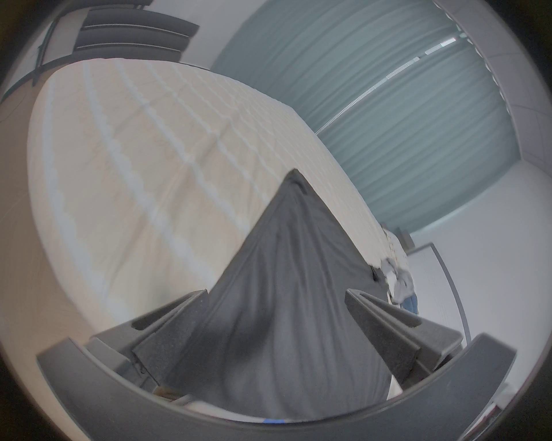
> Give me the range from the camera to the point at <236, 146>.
9.9 in.
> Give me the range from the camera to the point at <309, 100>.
50.7 in.
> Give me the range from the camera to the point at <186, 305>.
2.7 in.
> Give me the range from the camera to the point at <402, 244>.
57.9 in.
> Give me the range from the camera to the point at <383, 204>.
61.2 in.
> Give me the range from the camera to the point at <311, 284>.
8.3 in.
